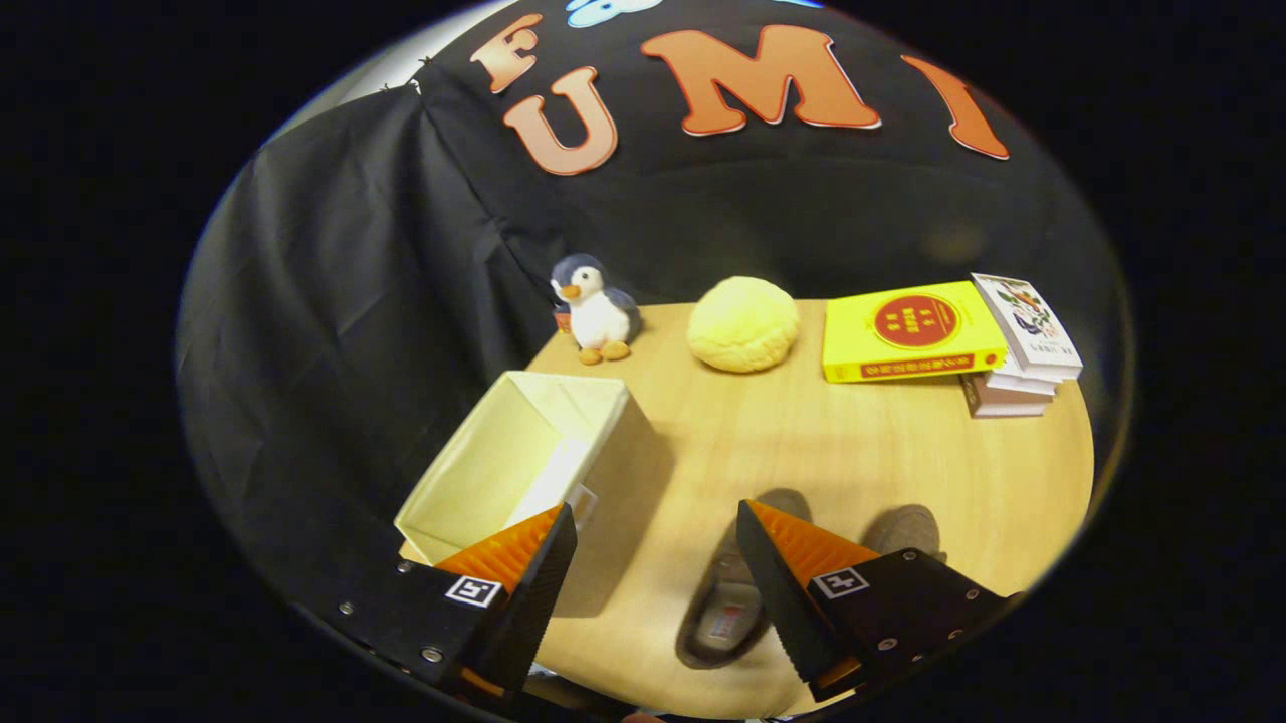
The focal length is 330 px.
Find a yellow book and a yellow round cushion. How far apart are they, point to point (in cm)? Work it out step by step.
Yellow book: pixel (909, 331), depth ≈ 34.1 cm
Yellow round cushion: pixel (743, 323), depth ≈ 42.0 cm
Offset in the image plane ≈ 22.4 cm
Depth offset = 42.0 − 34.1 = 7.9 cm
Total distance = √(offset in the image plane² + depth offset²) = √(22.4² + 7.9²) = 23.8 cm
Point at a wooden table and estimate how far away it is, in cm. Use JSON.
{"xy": [804, 452], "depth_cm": 35.5}
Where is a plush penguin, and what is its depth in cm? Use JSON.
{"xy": [596, 309], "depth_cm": 56.8}
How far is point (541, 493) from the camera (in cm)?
41.9
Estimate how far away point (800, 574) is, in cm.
7.5
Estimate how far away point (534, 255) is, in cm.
89.1
